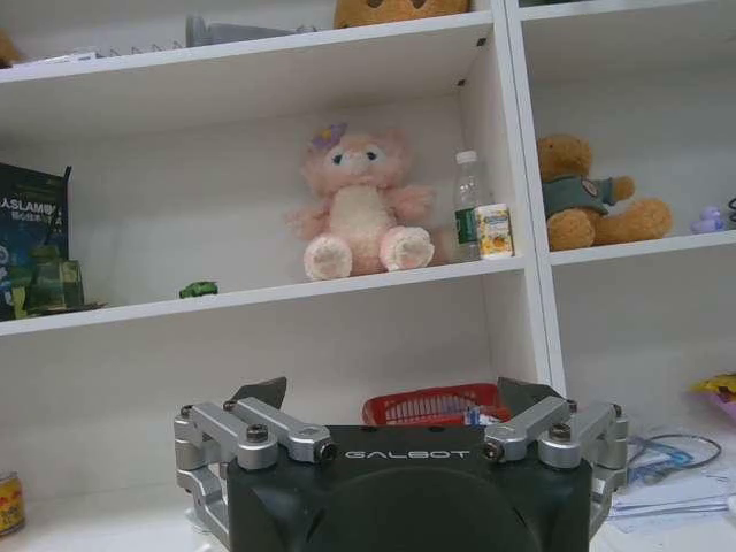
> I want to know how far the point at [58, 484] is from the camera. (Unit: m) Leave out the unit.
0.864
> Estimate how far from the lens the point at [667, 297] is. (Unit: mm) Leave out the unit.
874
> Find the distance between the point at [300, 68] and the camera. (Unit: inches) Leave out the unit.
26.8
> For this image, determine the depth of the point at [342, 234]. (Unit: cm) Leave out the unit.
72.2
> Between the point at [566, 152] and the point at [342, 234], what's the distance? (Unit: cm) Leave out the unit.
40.3
